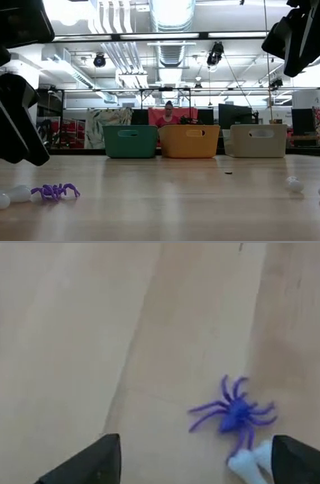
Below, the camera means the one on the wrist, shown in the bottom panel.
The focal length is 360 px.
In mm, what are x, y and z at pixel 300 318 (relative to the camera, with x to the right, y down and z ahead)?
(60, -19, 157)

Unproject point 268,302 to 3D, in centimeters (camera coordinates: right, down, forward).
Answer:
(4.7, -2.6, 15.9)

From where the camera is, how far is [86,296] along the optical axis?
0.492 ft

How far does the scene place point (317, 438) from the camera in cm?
13.6

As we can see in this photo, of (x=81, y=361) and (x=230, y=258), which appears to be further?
(x=230, y=258)

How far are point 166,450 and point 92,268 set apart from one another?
8.2 cm

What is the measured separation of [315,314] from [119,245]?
9.1 centimetres

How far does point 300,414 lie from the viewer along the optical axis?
139 mm

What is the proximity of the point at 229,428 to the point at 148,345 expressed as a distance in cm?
4.5

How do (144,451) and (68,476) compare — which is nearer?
(68,476)

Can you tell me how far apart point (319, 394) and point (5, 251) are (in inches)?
5.55

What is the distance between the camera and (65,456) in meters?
0.123

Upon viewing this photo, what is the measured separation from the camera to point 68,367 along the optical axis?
0.449 feet

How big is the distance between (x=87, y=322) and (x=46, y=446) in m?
0.050

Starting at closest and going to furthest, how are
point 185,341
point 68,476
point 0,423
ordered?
point 68,476, point 0,423, point 185,341

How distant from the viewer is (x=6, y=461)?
121 mm

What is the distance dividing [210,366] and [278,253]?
0.068 m

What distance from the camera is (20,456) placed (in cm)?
12.2

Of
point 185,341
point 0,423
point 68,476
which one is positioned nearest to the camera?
point 68,476

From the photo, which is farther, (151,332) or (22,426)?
(151,332)

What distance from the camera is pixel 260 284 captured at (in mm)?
162

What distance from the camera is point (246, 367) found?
145mm

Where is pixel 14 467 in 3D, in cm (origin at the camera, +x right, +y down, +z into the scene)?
(-4.9, 3.5, 12.0)
